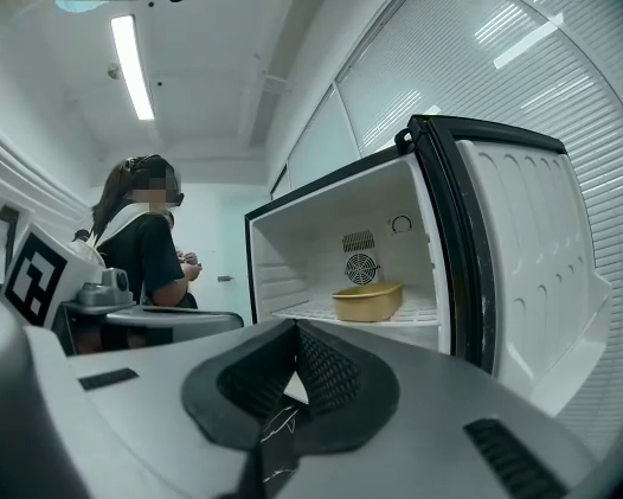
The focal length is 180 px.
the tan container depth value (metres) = 0.29
